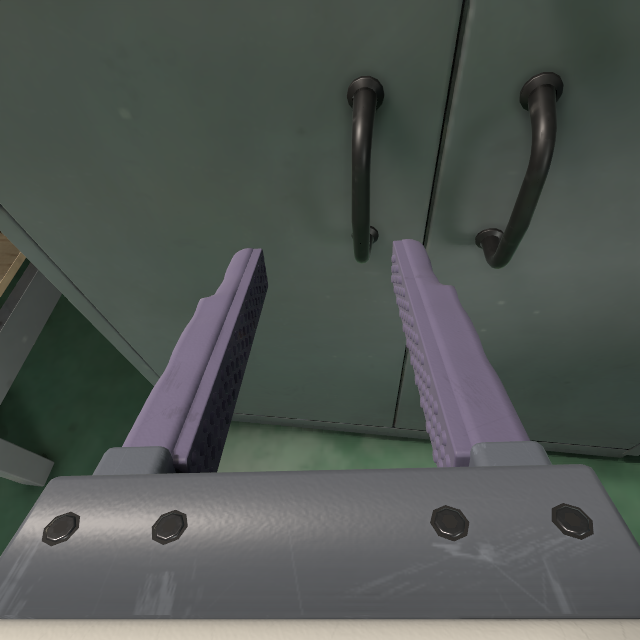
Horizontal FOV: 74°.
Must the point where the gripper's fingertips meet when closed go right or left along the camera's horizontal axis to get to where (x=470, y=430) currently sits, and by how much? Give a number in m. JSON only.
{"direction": "right", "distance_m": 0.025}

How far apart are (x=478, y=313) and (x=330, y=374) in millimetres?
216

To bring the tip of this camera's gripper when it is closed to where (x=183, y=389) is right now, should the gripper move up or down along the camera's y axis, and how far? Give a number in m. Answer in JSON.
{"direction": "down", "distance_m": 0.037}

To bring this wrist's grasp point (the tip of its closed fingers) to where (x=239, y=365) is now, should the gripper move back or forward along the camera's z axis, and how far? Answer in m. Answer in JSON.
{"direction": "back", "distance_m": 0.048}

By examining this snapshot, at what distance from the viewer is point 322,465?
28.78 inches

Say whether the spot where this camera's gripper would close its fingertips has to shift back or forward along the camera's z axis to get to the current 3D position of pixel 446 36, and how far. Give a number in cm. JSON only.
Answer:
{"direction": "forward", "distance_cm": 4.3}

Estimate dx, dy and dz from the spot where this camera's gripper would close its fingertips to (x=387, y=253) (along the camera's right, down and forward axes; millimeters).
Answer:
(51, -32, 179)

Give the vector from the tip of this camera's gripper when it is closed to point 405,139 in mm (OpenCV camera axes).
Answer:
(49, -88, 92)

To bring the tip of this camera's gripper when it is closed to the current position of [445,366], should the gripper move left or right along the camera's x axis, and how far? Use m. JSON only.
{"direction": "right", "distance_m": 0.025}

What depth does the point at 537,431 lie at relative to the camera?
0.62 m

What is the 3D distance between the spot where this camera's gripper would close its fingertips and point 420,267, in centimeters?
4.1

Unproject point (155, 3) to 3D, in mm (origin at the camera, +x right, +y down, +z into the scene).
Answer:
(-82, -158, 214)

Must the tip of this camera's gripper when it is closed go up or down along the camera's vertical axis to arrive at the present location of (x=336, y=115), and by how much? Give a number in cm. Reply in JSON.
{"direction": "up", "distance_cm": 9.9}

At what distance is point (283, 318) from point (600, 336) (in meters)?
0.31

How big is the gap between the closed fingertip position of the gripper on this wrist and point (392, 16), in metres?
0.13

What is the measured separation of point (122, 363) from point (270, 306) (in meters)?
0.58

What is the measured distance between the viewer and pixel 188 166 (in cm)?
29.7

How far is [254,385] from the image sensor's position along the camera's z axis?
61.3 centimetres

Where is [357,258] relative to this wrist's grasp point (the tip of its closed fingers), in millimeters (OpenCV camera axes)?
(22, -20, 126)

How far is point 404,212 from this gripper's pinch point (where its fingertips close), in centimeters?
16.2
